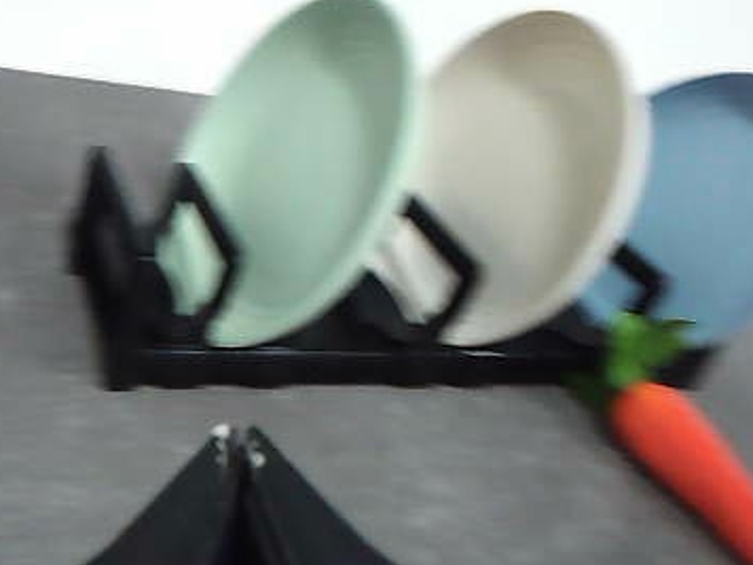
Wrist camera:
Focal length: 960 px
**Question:** Tell me the sideways distance I'd have to cover to line up with the green plate at <301, 166>.
**Answer:** It comes to 3.7 cm to the right.

**Question:** How much more forward travel do the fingers need to be level with the green plate at <301, 166>?
**Answer:** 42.3 cm ahead.

